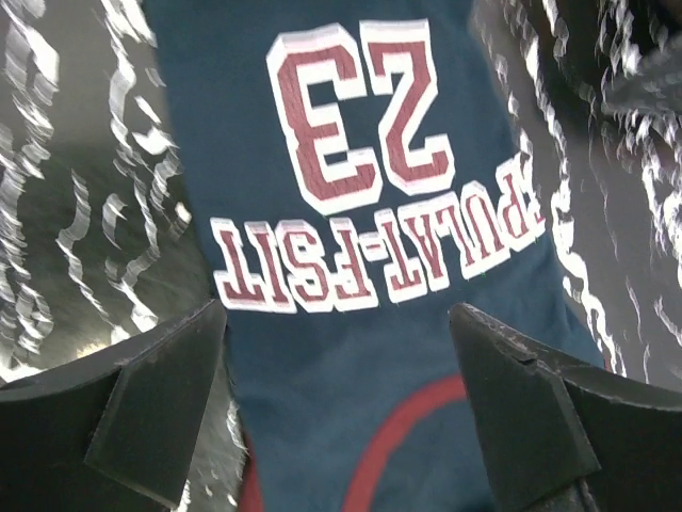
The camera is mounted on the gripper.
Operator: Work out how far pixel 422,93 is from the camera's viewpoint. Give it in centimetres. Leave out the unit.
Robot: 30.0
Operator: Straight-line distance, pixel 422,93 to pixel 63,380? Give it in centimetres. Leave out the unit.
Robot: 28.8
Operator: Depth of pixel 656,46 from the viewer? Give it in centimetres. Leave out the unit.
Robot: 41.2
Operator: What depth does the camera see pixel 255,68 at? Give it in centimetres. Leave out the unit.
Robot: 27.4
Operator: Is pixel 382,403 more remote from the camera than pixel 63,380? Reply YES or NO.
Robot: YES
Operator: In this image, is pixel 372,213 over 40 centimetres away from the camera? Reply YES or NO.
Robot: NO
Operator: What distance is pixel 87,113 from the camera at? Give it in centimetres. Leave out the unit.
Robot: 24.4
